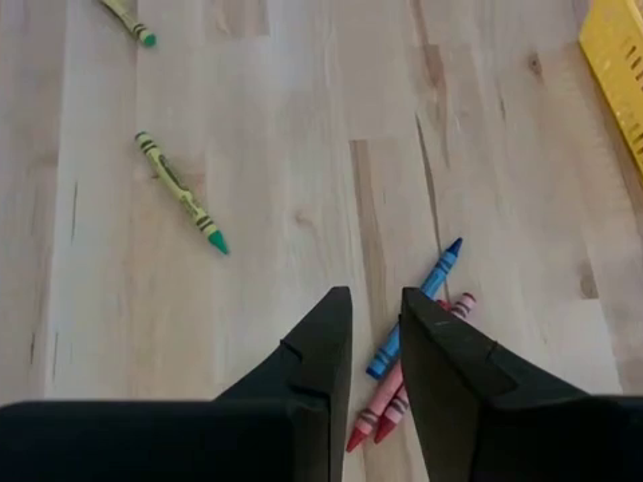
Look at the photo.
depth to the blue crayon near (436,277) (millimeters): 239
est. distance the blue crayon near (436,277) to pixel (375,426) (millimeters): 85
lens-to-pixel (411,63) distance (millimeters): 280
